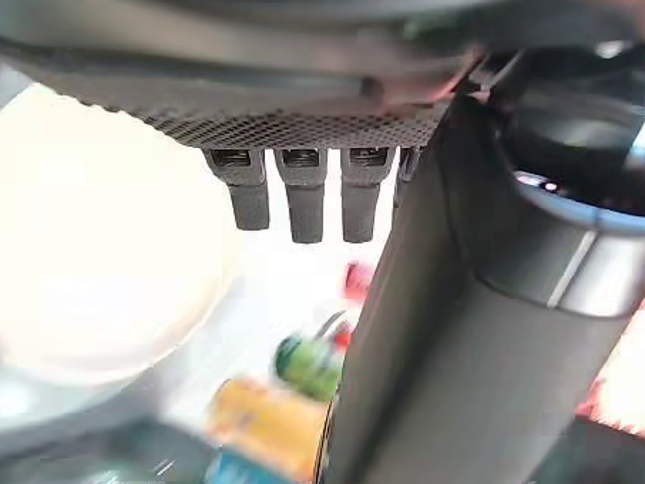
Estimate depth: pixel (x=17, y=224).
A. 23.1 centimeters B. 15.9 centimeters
A
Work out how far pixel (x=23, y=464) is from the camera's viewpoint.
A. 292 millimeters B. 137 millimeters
A
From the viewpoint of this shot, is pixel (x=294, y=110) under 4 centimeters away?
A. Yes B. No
B
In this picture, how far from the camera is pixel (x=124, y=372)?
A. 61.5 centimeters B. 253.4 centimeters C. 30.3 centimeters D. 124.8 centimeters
C
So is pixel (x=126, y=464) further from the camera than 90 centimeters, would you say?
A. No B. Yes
A
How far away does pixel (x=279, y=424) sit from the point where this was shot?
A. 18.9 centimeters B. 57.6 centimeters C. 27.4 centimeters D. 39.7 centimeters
D
